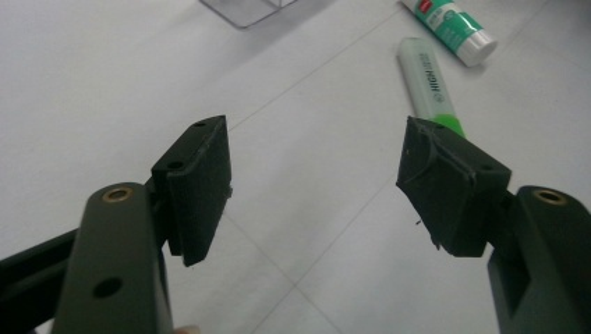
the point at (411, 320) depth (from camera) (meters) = 0.147
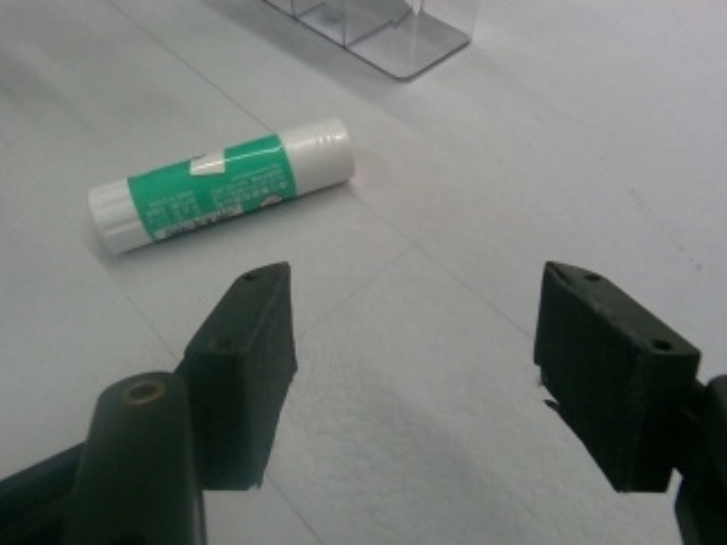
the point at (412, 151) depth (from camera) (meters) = 0.218
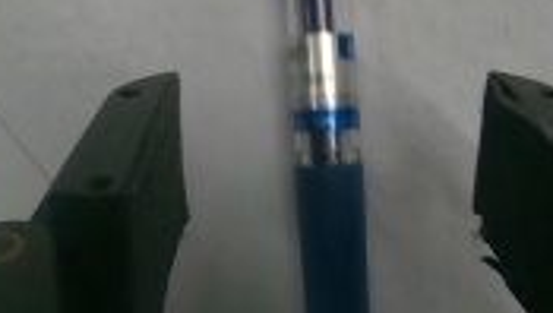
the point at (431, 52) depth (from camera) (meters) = 0.126
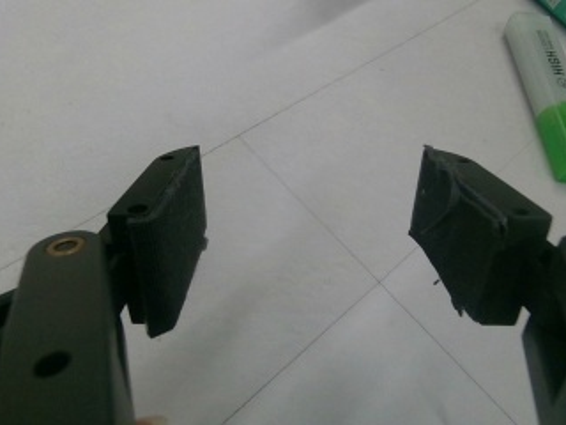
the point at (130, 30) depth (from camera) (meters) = 0.213
